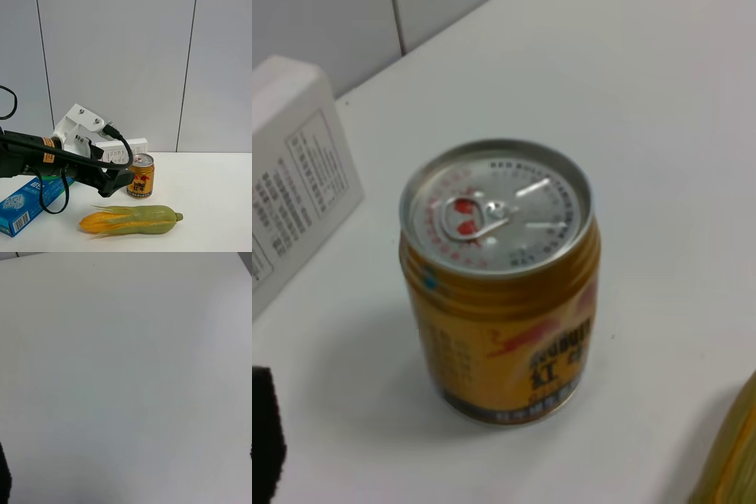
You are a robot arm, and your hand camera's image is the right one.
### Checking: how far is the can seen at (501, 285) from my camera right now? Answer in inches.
About 8.9 in

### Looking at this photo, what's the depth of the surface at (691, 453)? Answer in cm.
About 29.8 cm

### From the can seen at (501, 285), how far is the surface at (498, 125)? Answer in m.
About 0.260 m

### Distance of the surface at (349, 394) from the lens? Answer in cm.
About 32.6 cm

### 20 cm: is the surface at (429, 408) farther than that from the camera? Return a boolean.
True

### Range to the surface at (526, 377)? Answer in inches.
About 10.8 in

